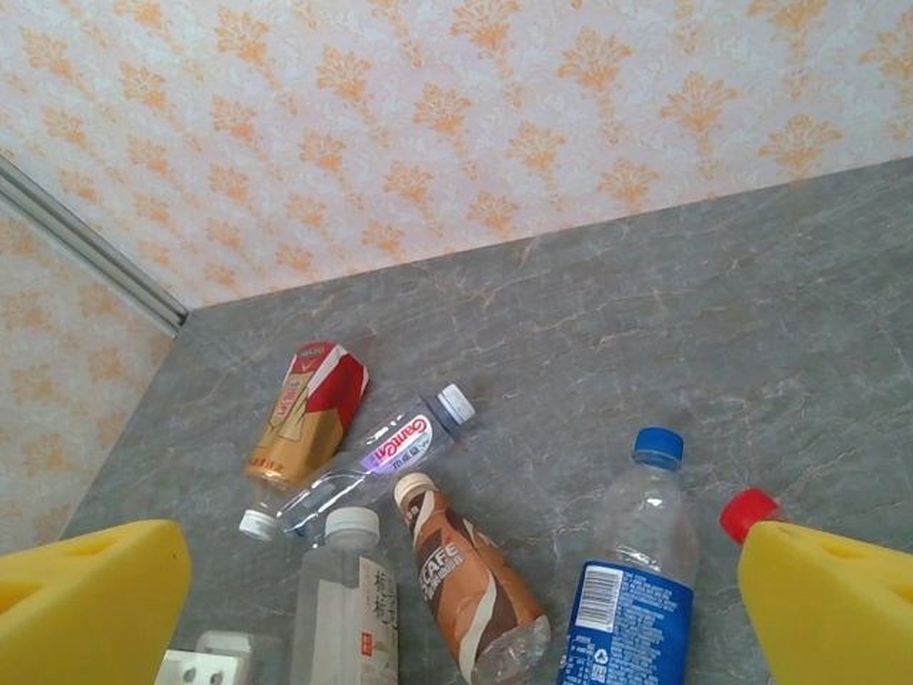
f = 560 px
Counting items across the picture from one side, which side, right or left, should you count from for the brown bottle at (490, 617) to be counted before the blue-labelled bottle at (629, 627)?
Left
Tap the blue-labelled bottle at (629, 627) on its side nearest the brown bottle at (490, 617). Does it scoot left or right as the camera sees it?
Right
